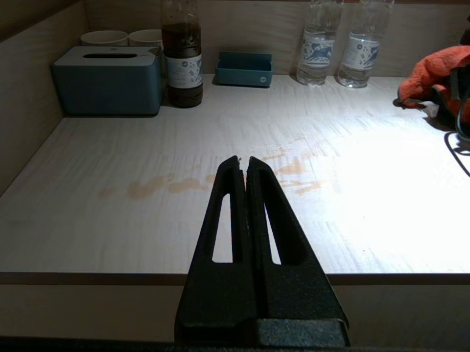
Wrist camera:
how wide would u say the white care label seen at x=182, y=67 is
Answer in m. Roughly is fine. 0.06 meters
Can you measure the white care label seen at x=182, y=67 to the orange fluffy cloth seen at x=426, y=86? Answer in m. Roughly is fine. 0.44 meters
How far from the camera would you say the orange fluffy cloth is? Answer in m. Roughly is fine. 0.58 meters
